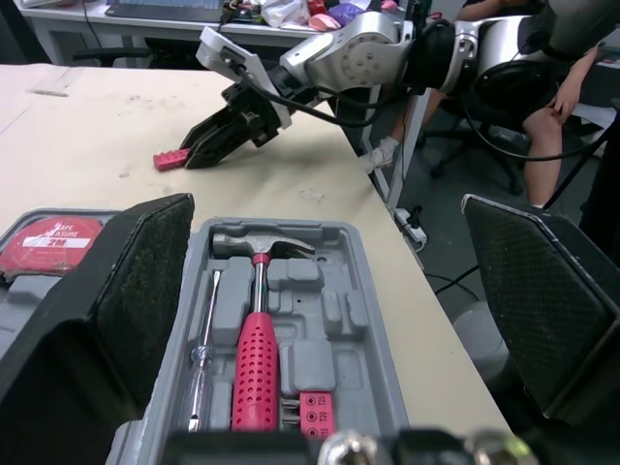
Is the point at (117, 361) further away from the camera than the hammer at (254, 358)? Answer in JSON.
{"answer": false}

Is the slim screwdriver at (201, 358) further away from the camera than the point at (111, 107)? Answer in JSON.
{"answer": false}

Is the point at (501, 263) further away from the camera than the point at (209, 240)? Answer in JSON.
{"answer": false}

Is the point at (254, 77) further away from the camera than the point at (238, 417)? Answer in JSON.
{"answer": true}

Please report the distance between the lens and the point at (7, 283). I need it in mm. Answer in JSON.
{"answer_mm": 235}

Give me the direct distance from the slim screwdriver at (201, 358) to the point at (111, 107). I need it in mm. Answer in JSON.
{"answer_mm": 418}

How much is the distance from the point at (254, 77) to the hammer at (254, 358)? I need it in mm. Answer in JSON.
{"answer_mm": 264}

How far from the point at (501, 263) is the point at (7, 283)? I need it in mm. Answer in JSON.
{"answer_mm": 280}

